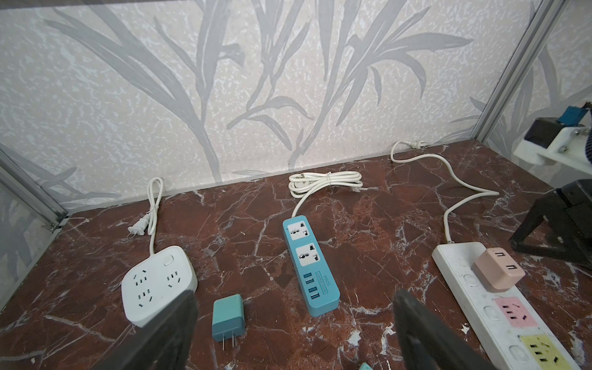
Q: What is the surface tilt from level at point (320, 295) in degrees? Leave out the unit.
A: 2
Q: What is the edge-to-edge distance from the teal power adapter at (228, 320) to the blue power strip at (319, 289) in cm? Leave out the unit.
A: 8.8
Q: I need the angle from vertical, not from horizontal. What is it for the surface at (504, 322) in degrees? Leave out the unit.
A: 88
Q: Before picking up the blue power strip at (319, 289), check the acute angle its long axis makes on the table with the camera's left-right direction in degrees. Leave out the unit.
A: 72
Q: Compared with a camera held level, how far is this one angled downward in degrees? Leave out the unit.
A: 42
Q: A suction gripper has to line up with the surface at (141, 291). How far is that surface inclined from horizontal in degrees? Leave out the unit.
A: 0
